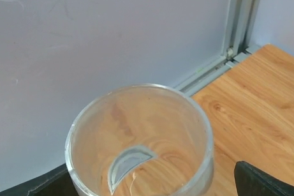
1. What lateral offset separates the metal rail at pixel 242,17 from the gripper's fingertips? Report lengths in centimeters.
right: 11.6
